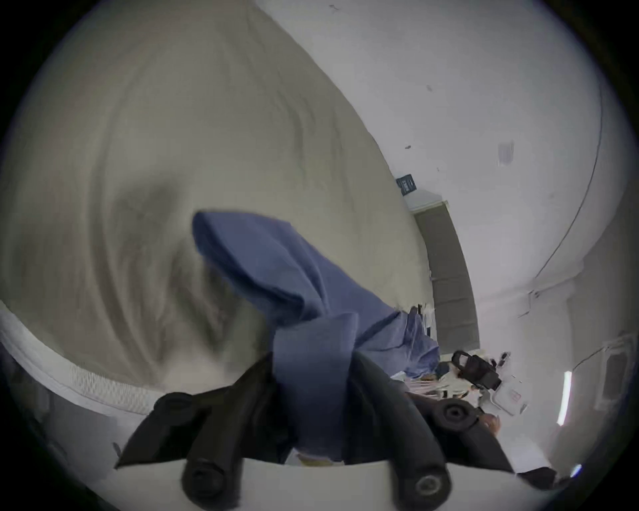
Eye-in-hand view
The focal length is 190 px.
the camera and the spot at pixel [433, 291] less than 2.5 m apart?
yes
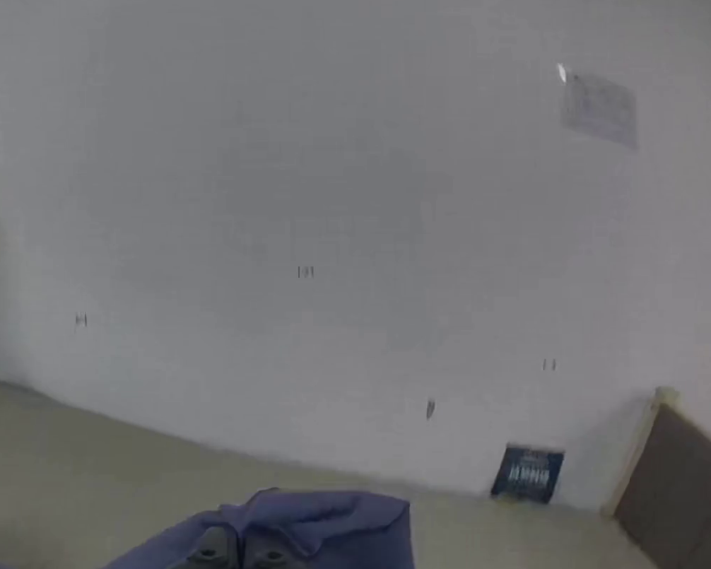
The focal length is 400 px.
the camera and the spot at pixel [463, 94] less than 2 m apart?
yes
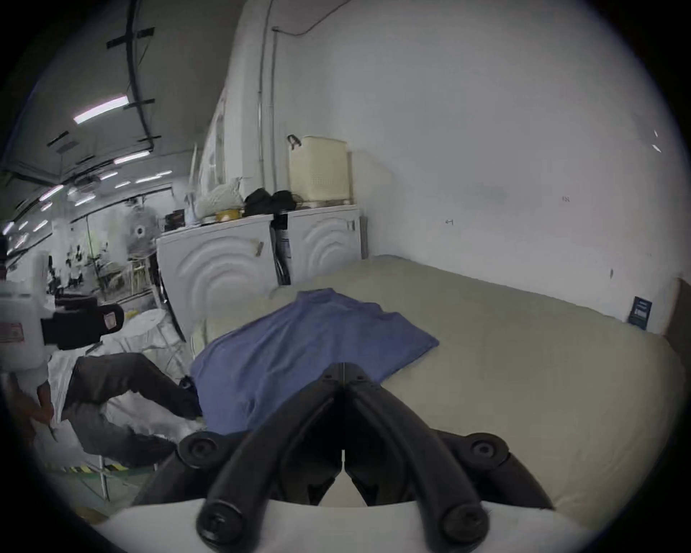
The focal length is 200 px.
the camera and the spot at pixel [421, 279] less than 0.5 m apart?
no
